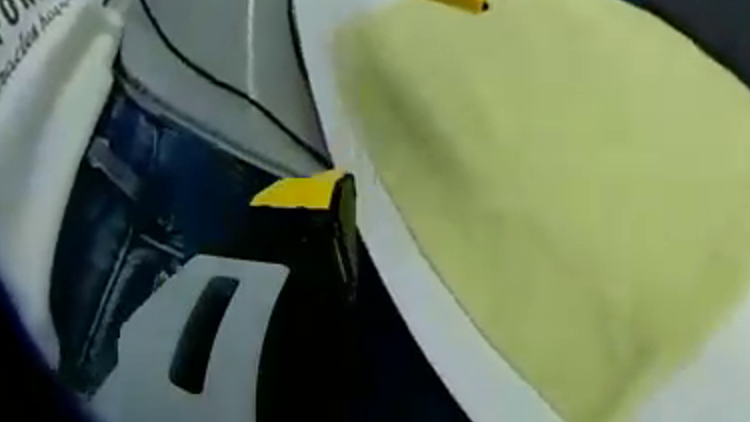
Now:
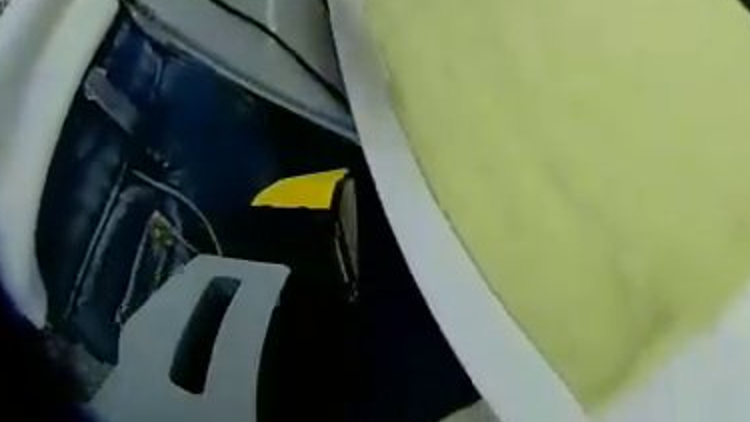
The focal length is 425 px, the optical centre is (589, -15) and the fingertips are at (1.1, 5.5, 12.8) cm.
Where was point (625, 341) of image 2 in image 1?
[609, 372]
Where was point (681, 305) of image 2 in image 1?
[661, 336]
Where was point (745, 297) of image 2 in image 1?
[726, 321]
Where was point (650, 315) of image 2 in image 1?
[633, 349]
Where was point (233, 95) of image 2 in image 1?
[226, 164]
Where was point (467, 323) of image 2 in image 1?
[457, 357]
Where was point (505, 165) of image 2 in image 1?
[483, 213]
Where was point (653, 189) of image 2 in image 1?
[626, 229]
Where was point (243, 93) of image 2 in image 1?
[235, 162]
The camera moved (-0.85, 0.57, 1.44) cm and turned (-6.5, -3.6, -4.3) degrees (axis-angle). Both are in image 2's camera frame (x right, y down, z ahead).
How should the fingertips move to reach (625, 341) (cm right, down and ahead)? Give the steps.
Same point in image 1: (609, 372)
Lens distortion: too large to triangulate
Depth ≈ 13.3 cm
Right of the camera ≈ 1.5 cm
Down from the camera ≈ 15.1 cm
From the fingertips = (right, down, depth) - fingertips = (1.5, 15.1, 13.3) - (1.1, 5.5, 12.8) = (0.4, 9.6, 0.5) cm
Between the fingers? no
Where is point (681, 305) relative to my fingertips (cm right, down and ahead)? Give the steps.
Same point in image 1: (661, 336)
Lens distortion: too large to triangulate
Depth ≈ 14.2 cm
Right of the camera ≈ 3.9 cm
Down from the camera ≈ 13.8 cm
From the fingertips = (right, down, depth) - fingertips = (3.9, 13.8, 14.2) - (1.1, 5.5, 12.8) = (2.8, 8.3, 1.4) cm
Between the fingers? no
